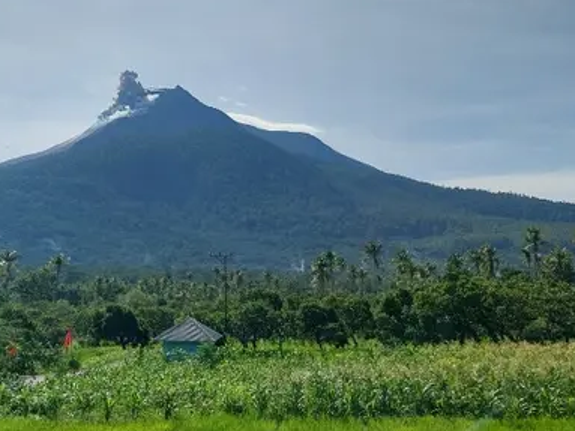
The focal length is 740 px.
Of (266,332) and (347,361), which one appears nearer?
(347,361)

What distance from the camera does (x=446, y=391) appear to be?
1964cm

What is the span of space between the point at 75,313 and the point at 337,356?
3297cm

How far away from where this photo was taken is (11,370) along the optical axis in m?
34.8

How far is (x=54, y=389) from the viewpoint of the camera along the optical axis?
22.0 m

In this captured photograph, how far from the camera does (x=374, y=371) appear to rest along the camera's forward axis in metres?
22.8

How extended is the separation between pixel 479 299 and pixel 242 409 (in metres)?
28.2

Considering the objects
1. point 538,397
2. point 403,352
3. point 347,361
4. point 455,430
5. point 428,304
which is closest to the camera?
point 455,430

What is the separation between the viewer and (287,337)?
55493mm

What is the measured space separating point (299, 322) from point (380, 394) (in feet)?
110

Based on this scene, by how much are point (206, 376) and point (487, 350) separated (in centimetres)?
1287

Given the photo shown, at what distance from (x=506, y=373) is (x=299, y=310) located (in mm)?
31982

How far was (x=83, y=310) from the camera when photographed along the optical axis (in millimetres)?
63892

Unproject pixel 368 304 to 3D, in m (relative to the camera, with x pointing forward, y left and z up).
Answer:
(50.40, -5.21, -5.87)

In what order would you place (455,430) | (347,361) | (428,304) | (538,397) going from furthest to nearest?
(428,304)
(347,361)
(538,397)
(455,430)

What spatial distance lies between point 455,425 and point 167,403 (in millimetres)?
6949

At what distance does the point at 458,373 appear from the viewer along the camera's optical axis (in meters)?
22.1

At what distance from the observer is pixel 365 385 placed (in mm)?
20090

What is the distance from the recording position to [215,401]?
19729mm

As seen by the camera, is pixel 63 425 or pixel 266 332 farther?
pixel 266 332

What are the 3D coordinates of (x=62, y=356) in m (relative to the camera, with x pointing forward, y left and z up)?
(41.12, 12.89, -8.12)

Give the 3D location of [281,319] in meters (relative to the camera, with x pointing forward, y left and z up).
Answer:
(54.59, 0.55, -7.57)
